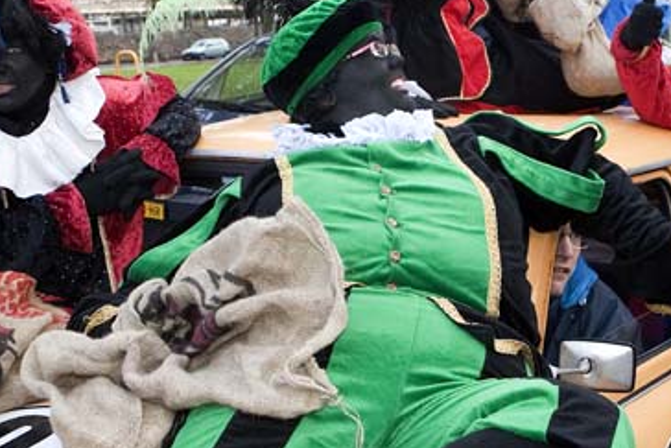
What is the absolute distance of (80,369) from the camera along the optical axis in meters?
2.09

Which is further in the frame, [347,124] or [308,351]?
[347,124]

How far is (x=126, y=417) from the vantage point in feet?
6.48

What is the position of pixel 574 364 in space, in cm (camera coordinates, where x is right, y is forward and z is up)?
(45, 211, -26)

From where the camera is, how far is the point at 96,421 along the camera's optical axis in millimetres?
1977

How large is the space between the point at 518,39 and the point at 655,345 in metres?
1.32

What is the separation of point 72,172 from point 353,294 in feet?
3.15

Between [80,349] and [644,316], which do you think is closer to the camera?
[80,349]

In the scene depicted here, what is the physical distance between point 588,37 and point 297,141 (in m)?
1.27

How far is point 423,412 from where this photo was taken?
2.03 metres

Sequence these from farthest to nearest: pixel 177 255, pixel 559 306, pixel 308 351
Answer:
pixel 559 306 > pixel 177 255 > pixel 308 351

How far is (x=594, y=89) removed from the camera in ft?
10.9

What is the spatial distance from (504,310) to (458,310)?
0.17 meters

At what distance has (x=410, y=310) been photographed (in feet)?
6.89

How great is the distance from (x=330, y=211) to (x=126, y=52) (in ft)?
5.83

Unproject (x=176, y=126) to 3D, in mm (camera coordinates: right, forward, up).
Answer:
(-407, 2851, 250)

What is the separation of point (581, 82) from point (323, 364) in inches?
65.8

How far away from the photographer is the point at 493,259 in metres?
2.23

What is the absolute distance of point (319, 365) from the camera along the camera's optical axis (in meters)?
2.02

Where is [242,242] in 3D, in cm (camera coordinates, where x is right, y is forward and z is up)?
(-17, 206, -3)

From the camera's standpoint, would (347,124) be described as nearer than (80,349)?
No

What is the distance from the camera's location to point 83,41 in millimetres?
2865

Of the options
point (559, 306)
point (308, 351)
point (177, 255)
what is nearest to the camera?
point (308, 351)
